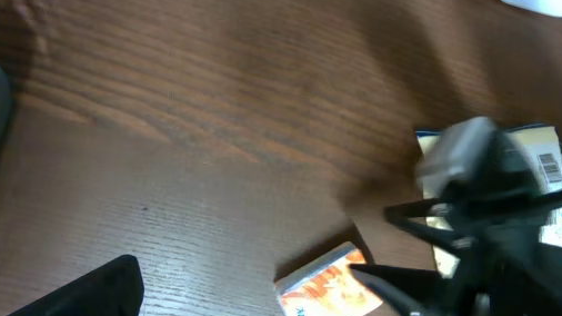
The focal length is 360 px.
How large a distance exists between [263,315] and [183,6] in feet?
0.850

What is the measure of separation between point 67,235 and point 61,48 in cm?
14.1

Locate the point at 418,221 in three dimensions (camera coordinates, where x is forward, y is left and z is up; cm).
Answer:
(28.9, -11.3, -5.2)

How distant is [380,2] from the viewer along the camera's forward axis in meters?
0.308

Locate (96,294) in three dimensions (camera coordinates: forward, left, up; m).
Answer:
(0.081, 0.039, -0.029)

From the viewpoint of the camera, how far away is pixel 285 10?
0.300 metres

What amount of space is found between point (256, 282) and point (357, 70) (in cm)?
19.8

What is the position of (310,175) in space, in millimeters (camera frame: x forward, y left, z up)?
(305, -25, -14)

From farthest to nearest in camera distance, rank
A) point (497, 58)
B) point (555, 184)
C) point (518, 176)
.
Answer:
point (497, 58) > point (555, 184) > point (518, 176)

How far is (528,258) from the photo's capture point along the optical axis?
165 mm

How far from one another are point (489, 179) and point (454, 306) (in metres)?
0.064

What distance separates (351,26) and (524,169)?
0.639 ft

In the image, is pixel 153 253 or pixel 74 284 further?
pixel 153 253

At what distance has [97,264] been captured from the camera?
0.289m

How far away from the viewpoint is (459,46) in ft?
1.040

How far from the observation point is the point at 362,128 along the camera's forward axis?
0.309 metres

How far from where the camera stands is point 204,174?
29.6cm

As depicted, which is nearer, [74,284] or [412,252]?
[74,284]

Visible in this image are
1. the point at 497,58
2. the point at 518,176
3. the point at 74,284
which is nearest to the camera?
the point at 74,284

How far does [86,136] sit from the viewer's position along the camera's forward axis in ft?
0.939

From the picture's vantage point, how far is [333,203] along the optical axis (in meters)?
0.308

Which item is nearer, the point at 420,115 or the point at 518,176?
the point at 518,176

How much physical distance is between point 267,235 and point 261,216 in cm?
1.6
